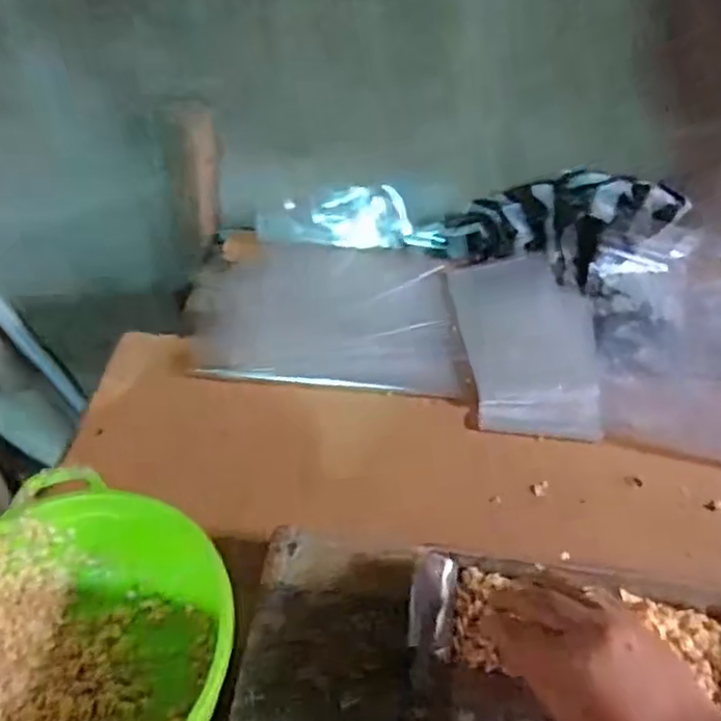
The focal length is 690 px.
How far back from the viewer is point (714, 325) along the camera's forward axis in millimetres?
735

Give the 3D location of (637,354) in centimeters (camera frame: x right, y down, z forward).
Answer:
(28.1, -0.6, 70.4)

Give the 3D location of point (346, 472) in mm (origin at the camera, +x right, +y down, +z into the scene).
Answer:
(-13, 101, 629)

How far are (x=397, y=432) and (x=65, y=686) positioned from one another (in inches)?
13.09

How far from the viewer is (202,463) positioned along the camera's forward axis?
62.4 cm

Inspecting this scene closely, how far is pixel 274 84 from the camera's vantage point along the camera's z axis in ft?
2.342

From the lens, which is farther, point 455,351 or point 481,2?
point 455,351

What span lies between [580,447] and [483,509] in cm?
11.7

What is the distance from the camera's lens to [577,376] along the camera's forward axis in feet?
2.186

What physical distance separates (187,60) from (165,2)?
0.181 feet

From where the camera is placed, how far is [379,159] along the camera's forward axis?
30.09 inches

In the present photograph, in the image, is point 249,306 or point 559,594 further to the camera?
point 249,306

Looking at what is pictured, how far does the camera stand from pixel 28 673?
0.504m

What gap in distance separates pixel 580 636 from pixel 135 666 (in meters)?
0.317

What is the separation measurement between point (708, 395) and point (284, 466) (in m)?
0.417

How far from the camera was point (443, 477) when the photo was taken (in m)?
0.617

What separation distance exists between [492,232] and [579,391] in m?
0.238

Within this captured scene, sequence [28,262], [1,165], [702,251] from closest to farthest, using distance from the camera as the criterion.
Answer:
[702,251]
[1,165]
[28,262]

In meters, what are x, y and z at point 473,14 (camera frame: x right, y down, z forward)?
(0.104, -0.318, 0.637)

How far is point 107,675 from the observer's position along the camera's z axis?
49.4cm

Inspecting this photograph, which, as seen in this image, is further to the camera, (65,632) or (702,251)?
(702,251)

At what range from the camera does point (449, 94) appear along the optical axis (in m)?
0.697

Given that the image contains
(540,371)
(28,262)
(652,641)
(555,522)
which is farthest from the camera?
(28,262)
